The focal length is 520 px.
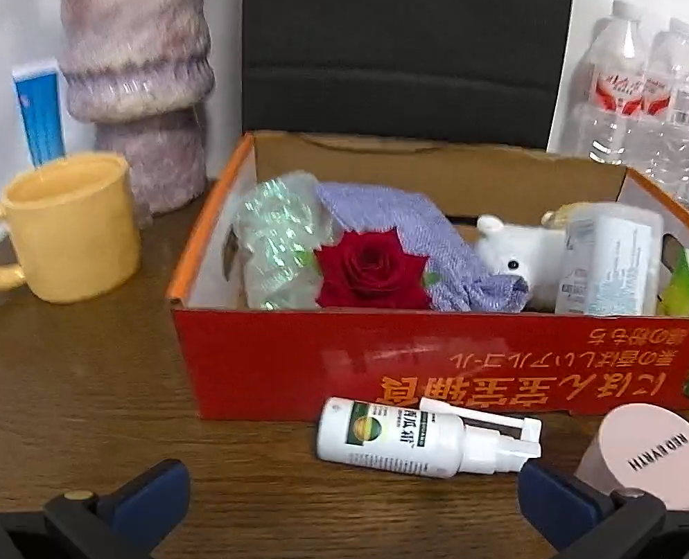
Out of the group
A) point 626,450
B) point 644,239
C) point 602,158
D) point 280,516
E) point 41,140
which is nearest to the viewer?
point 626,450

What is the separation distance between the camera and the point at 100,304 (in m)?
0.328

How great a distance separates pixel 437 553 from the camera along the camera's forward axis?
0.612 ft

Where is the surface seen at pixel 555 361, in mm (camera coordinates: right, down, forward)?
(98, 37, 225)

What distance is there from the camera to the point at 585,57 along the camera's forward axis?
0.482 meters

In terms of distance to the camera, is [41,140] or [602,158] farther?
[602,158]

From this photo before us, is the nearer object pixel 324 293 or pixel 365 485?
pixel 365 485

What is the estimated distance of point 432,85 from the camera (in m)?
0.387

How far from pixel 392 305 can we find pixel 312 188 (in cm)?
11.7

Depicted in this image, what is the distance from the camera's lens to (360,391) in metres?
0.233

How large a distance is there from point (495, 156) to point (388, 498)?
29.7 cm

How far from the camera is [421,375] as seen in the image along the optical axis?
22.8 centimetres

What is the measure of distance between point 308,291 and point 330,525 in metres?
0.122

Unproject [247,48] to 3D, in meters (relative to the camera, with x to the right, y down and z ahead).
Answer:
(-0.074, -0.178, 0.366)

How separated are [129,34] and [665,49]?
1.745 ft

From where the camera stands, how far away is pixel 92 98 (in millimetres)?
368

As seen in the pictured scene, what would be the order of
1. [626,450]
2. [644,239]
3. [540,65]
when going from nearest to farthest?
[626,450], [644,239], [540,65]

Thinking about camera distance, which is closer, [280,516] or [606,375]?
[280,516]

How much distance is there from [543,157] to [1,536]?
0.434 meters

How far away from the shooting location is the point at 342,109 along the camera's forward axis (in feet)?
1.296

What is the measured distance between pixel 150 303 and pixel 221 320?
0.482 feet

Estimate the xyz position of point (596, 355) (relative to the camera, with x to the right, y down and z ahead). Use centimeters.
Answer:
(11.9, 3.4, 22.3)

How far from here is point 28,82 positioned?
1.253 feet
